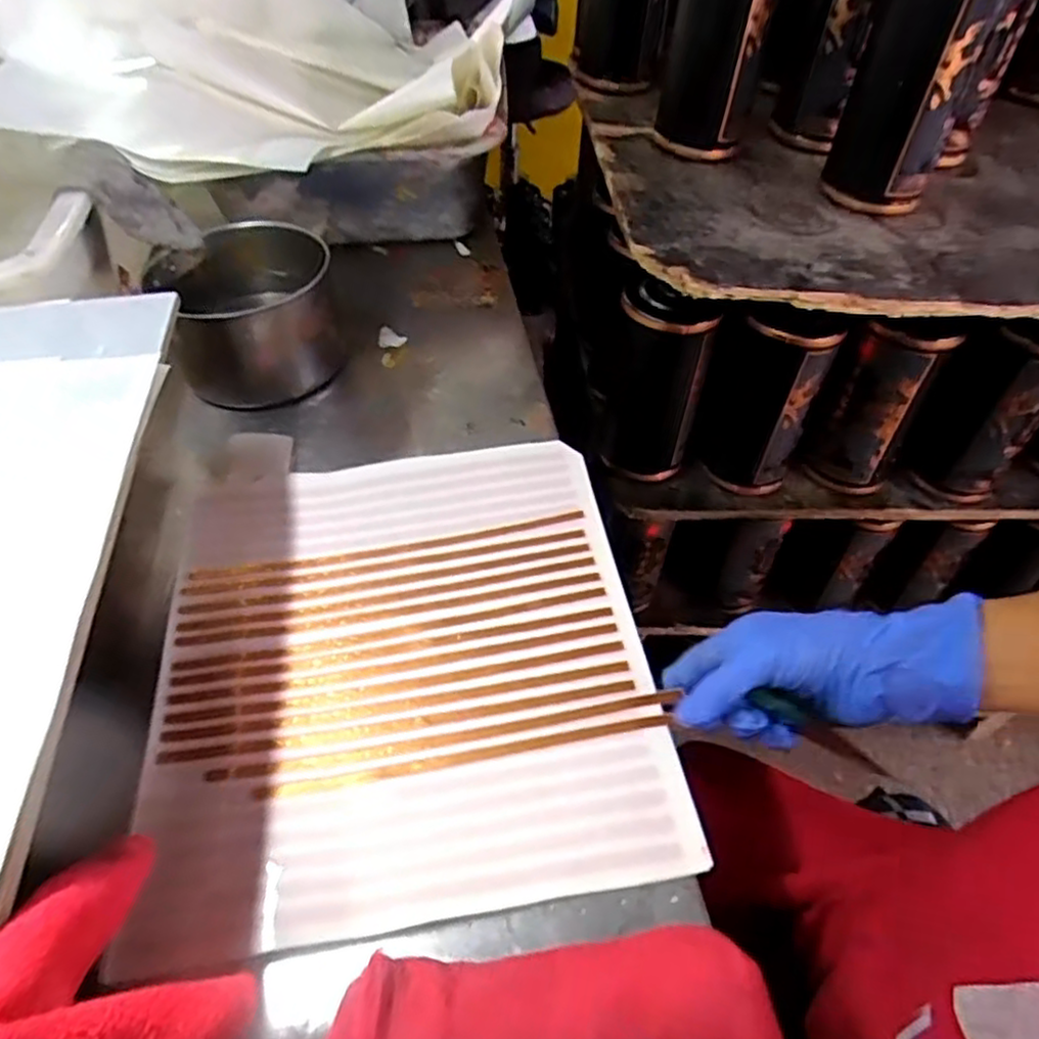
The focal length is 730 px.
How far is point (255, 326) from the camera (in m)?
0.557
